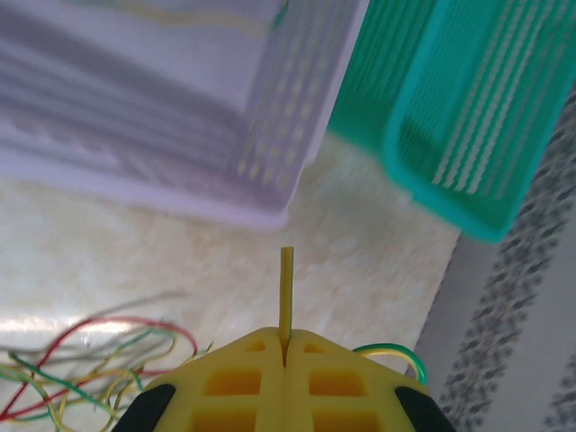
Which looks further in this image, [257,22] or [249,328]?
[249,328]

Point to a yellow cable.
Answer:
[286, 288]

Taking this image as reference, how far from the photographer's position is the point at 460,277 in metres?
0.61

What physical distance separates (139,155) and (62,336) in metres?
0.13

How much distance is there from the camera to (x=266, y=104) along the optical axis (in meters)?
0.24

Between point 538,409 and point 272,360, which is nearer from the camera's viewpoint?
point 272,360

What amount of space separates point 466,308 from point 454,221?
366mm

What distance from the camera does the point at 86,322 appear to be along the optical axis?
9.39 inches

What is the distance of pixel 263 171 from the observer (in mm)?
234

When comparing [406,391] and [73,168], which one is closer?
[406,391]

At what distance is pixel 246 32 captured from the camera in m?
0.25

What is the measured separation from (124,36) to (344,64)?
129 mm

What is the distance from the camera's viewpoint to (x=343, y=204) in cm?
36.5

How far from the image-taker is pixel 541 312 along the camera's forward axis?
52.0 cm

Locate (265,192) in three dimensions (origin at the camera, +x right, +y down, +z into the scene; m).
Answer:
(-0.011, -0.017, 0.225)

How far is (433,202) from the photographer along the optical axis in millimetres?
270

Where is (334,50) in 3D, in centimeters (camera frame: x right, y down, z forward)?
(3.1, -9.9, 20.8)

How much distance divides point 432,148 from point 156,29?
337mm
